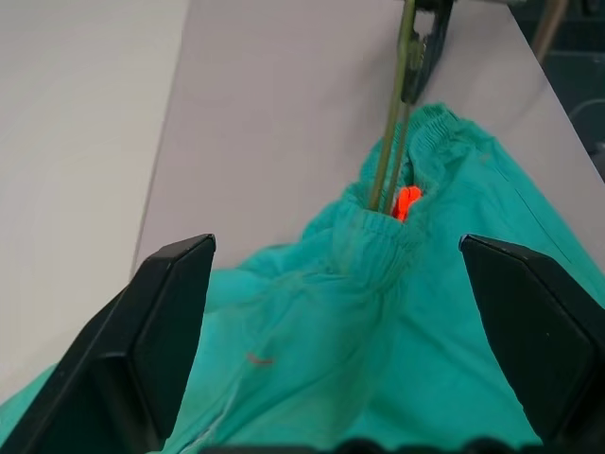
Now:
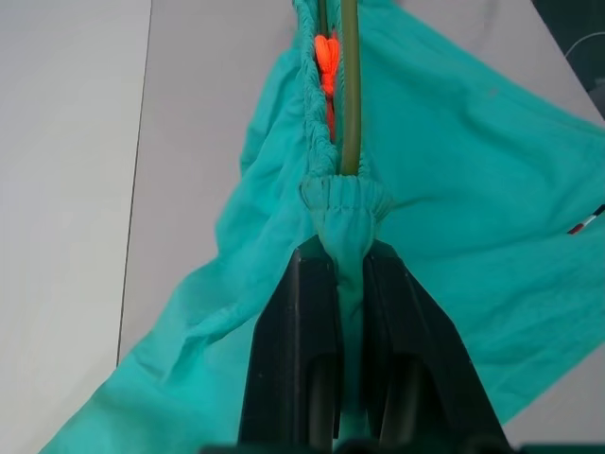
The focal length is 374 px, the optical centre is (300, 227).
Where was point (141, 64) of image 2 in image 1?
[168, 89]
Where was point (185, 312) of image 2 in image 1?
hidden
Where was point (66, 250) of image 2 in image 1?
[74, 256]
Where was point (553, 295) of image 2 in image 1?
hidden
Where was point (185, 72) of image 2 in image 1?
[210, 100]
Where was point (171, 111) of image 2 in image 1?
[193, 134]
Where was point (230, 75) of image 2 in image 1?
[252, 107]
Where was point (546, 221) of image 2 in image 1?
hidden
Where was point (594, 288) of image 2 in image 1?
hidden
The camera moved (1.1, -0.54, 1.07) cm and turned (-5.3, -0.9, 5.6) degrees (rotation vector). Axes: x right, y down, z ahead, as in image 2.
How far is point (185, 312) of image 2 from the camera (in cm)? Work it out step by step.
Same point in image 1: hidden, so can't triangulate
Estimated depth: about 24.1 cm
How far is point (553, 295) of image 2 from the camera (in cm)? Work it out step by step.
Same point in image 1: hidden, so can't triangulate
Estimated depth: about 20.8 cm
